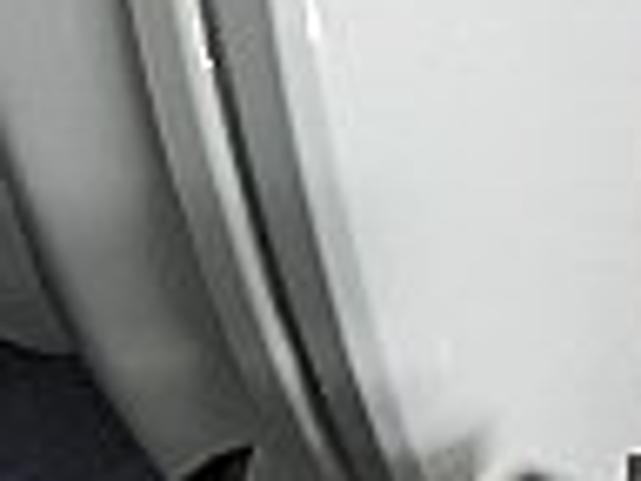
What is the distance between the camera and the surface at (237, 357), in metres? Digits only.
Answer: 0.136
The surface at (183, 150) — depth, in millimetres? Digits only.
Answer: 119
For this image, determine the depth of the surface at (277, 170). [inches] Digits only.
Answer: 4.4
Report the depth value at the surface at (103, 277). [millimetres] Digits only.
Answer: 152
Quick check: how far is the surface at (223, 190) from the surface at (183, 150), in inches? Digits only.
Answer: 0.5
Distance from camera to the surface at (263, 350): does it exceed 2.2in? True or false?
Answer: True
